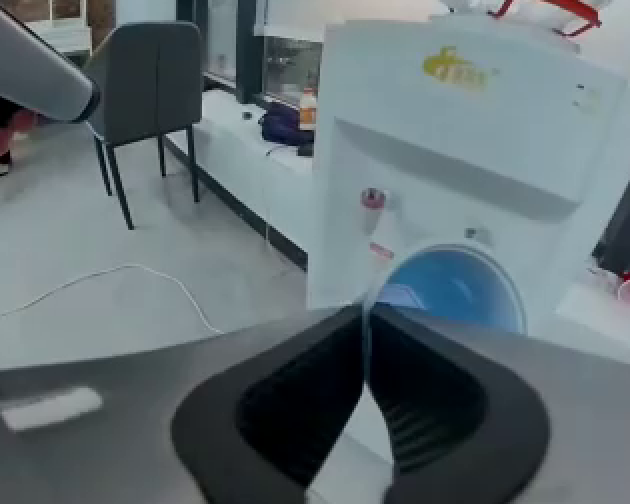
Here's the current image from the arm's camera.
**At what distance from the camera does the dark chair at (149, 93) appear?**
875 millimeters

**At what distance from the camera does the spot at (119, 271) appear?**
1075 millimeters

**At what distance from the camera does the spot at (119, 131) appear?**
903 millimeters

**At what distance from the camera does the spot at (235, 341) appear?**
91 millimeters

**At what distance from the camera does the spot at (417, 199) appear?**
304 millimeters

**At what distance from the camera does the spot at (289, 93) appear?**
1329 millimeters

**Checking: how far is the dark chair at (149, 93) from the spot at (343, 329)?**
1096 millimeters

**Let me know the depth of the spot at (211, 177).**
1388 millimeters

